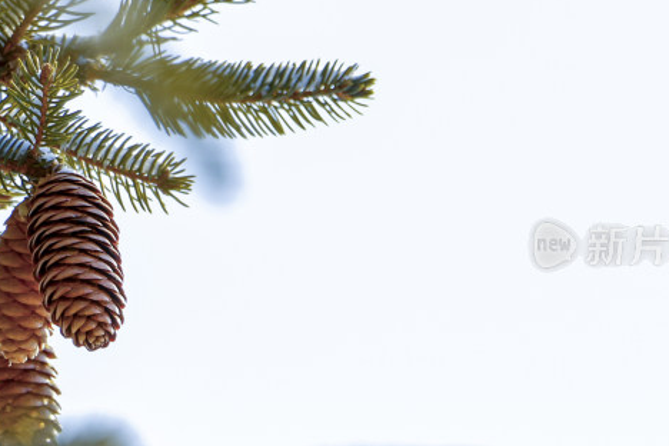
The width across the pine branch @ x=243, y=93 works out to 0.036 m.
